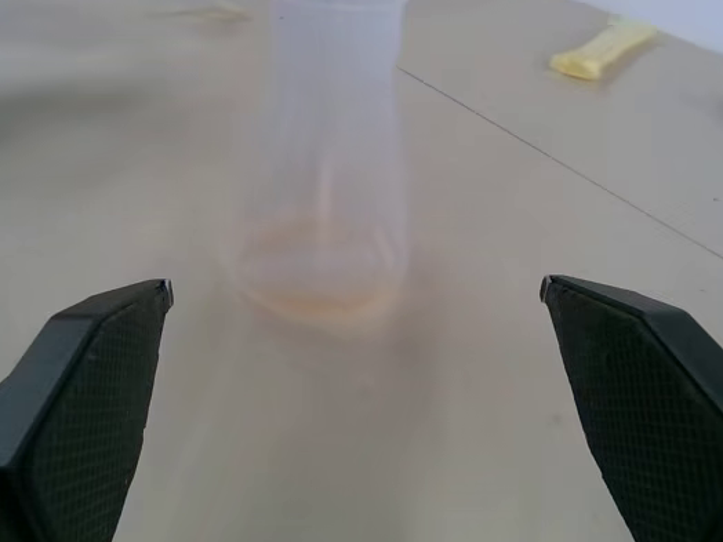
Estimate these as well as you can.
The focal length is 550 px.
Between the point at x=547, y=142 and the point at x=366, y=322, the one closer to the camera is the point at x=366, y=322.
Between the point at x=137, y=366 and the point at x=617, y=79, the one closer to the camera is the point at x=137, y=366.
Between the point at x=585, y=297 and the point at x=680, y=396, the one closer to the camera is the point at x=680, y=396.
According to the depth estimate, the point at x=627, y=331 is 3 inches from the camera.
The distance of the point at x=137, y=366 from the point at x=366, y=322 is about 7 inches.
